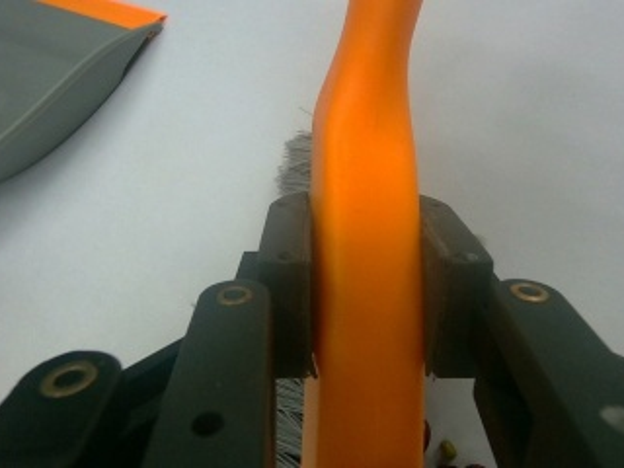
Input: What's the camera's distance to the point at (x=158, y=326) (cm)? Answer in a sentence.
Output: Seen from the camera, the point at (x=158, y=326) lies at a depth of 16.4cm.
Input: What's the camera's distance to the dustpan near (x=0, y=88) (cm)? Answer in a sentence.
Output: Seen from the camera, the dustpan near (x=0, y=88) lies at a depth of 24.1cm.
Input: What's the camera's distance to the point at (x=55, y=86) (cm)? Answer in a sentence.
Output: Seen from the camera, the point at (x=55, y=86) lies at a depth of 18.7cm.
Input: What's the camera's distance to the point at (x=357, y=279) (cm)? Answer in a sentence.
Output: Seen from the camera, the point at (x=357, y=279) lies at a depth of 7.9cm.
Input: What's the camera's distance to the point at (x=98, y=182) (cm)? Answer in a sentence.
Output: Seen from the camera, the point at (x=98, y=182) lies at a depth of 19.8cm.
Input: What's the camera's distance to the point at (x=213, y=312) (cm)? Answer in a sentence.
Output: Seen from the camera, the point at (x=213, y=312) lies at a depth of 6.8cm.
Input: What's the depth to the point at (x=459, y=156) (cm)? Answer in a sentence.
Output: Seen from the camera, the point at (x=459, y=156) lies at a depth of 14.3cm.
